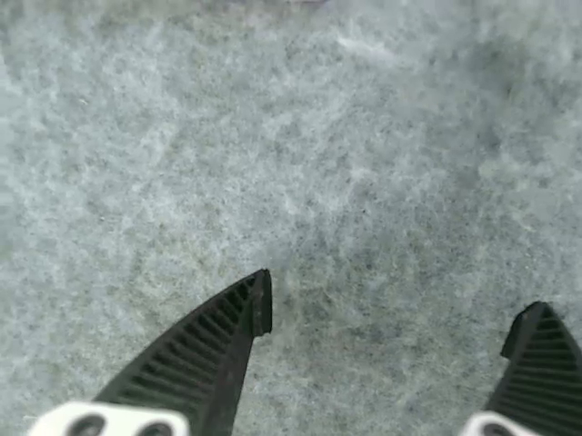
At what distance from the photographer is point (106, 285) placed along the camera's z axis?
0.13 meters

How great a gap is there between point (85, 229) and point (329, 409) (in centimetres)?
9.9

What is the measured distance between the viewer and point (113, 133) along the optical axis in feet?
0.42

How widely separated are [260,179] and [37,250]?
0.07m

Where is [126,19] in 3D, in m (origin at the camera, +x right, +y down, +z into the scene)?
(-0.053, -0.061, 0.126)

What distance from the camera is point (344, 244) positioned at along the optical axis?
0.444ft

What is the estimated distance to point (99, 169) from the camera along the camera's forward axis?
0.420 feet

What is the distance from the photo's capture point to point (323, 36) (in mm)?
129

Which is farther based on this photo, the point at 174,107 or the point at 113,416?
the point at 174,107

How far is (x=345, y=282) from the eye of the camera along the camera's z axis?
0.447 ft

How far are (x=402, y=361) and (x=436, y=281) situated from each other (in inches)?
1.17

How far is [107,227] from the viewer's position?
0.425 ft

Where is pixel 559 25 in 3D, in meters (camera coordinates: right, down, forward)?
(0.086, -0.063, 0.134)

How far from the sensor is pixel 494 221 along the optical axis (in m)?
0.14

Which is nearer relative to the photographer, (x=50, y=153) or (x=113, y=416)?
(x=113, y=416)

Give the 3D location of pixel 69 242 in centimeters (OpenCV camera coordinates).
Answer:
(-7.2, 0.8, 12.9)

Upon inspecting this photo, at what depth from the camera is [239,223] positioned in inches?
5.22

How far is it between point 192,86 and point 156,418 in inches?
3.75

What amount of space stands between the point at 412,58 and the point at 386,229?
0.182 feet

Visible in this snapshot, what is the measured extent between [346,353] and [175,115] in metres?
0.10

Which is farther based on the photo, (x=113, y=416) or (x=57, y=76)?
(x=57, y=76)
